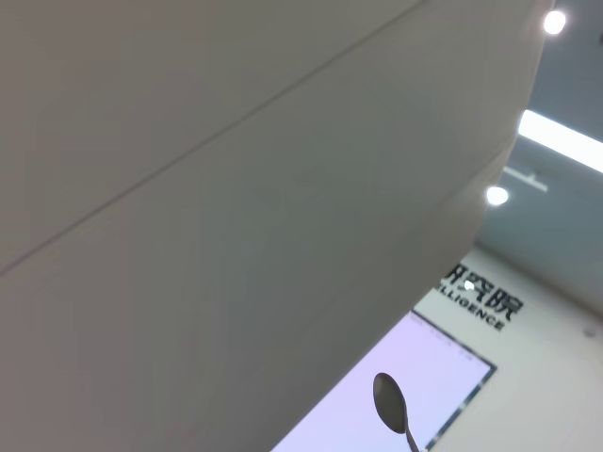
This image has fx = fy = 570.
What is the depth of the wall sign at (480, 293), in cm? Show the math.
Actual size ≈ 33.0 cm
Edges: (469, 312), (488, 281)
Size in the image = √((488 − 469)² + (312 − 281)²) = 36 px
Depth = focal length × actual size ÷ size in the image = 570 × 33.0 ÷ 36 = 522.5 cm
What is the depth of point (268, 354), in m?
0.761
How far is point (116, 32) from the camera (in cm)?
37.4
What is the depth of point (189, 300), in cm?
59.1
